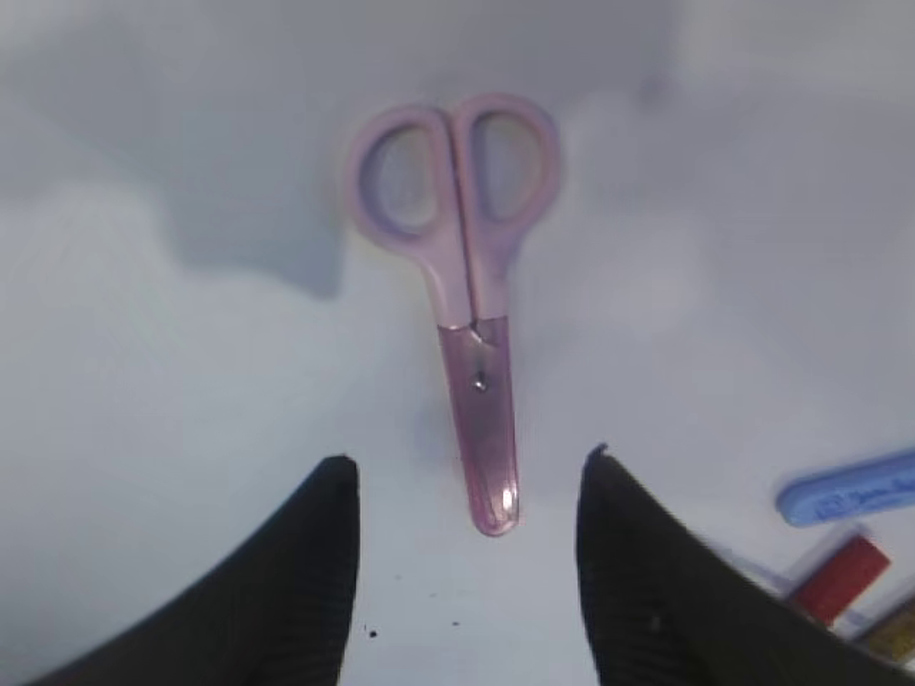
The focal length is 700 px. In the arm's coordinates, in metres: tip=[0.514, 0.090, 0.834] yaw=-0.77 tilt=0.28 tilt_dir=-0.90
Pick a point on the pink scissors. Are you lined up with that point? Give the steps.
Pink scissors: pixel (465, 286)
Where the gripper would land: (396, 342)
Offset right in the image ≈ 0.018 m
Offset up in the image ≈ 0.015 m
Image right, in the arm's axes = (cos(yaw), sin(yaw)) = (cos(-0.77), sin(-0.77)) = (0.718, -0.696)
Image up, in the arm's axes = (-sin(yaw), cos(yaw)) = (0.696, 0.718)
Move = offset right * image right + offset up * image up = 0.018 * (0.718, -0.696) + 0.015 * (0.696, 0.718) = (0.023, -0.002) m
New position = tip + move = (0.514, 0.090) + (0.023, -0.002) = (0.537, 0.088) m
Distance to move = sqrt(0.023^2 + (-0.002)^2) = 0.023 m
Lined up (within 0.02 m)? 0.023 >= 0.02, so no
